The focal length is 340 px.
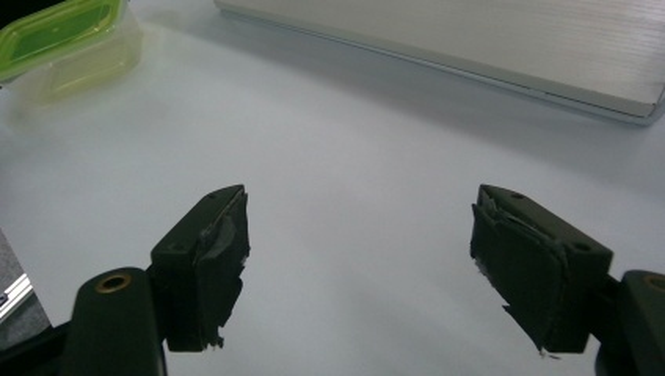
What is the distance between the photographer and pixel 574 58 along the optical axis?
0.21 m

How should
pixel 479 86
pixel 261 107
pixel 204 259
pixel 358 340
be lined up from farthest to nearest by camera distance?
pixel 261 107 > pixel 479 86 > pixel 358 340 > pixel 204 259

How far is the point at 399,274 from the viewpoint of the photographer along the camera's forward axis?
0.591 feet

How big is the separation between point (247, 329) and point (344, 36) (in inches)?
9.29

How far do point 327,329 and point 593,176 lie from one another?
16.4 centimetres

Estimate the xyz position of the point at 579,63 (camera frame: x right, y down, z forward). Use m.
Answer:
(0.149, -0.075, 0.204)

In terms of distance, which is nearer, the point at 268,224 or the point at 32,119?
the point at 268,224

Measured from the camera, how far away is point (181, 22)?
390 millimetres

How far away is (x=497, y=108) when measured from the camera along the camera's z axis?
0.22m

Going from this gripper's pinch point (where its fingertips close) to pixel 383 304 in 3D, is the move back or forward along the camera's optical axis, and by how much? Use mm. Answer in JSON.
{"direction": "forward", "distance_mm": 62}

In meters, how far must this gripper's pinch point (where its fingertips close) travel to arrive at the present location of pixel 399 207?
0.09

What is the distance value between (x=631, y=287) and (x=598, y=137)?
171 mm

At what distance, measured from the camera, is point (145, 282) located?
6.6 centimetres

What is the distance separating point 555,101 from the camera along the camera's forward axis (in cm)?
20.9

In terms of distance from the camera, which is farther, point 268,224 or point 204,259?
point 268,224

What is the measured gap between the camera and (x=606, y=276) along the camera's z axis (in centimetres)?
6.5

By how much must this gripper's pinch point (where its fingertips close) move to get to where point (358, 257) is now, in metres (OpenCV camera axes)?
(0.006, 0.033, 0.078)

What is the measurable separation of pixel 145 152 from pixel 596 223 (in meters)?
0.31

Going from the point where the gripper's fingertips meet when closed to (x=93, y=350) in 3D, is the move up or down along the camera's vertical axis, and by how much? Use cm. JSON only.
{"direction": "down", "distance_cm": 1.8}

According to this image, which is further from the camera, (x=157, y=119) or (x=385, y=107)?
(x=157, y=119)

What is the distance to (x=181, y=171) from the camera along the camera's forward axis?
0.26 meters

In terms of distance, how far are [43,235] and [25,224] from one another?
26mm

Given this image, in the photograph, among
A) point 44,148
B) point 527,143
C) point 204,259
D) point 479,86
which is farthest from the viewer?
point 44,148

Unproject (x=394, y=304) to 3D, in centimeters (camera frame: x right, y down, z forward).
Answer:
(3.2, 6.0, 17.3)

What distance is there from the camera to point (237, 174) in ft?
0.80

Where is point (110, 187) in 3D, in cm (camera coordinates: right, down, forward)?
(-17.6, 0.0, 27.0)

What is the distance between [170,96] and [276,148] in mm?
140
